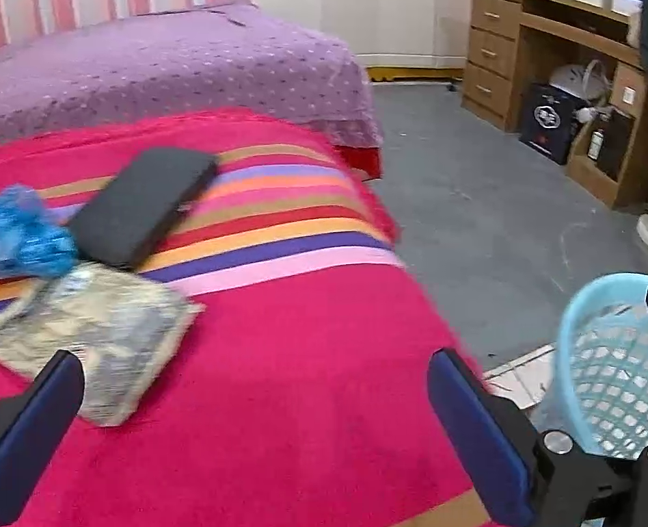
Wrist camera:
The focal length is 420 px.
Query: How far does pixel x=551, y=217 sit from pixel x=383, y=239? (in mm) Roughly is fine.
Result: 1252
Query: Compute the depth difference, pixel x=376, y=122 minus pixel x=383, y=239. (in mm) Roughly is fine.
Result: 715
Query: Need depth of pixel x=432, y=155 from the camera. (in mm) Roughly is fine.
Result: 1628
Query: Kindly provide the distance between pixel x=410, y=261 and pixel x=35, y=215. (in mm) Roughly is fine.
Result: 960
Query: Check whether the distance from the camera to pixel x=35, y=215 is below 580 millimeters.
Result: yes
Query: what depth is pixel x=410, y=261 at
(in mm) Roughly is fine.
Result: 1101
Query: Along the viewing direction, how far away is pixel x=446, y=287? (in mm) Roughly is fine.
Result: 1029
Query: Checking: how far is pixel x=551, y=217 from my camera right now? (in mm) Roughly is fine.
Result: 1319
